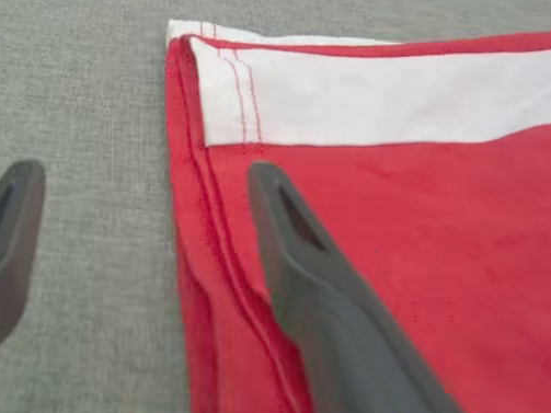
What distance separates pixel (427, 294) from the camera?
Options: 151 mm | 1563 mm | 718 mm | 330 mm
Answer: 151 mm
Is pixel (417, 251) or pixel (320, 245) the nearer one?
Options: pixel (417, 251) | pixel (320, 245)
Answer: pixel (320, 245)
Is pixel (118, 168) more than 80 mm from where the picture was taken?
Options: Yes | No
Answer: Yes
How far is pixel (417, 251) from pixel (201, 92)?
Options: 494 mm | 146 mm | 268 mm | 79 mm
Answer: 79 mm
What distance separates pixel (488, 132) from the camera?
Options: 367 mm | 194 mm
Answer: 194 mm
How far back from the lens is pixel (201, 92)?
Options: 364 mm | 119 mm | 173 mm | 251 mm
Answer: 173 mm
